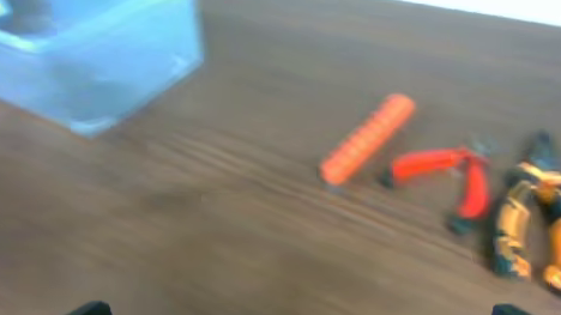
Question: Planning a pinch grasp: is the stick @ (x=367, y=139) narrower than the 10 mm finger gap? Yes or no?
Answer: No.

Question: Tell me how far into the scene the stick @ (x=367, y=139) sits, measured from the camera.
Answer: Estimated at 320 mm.

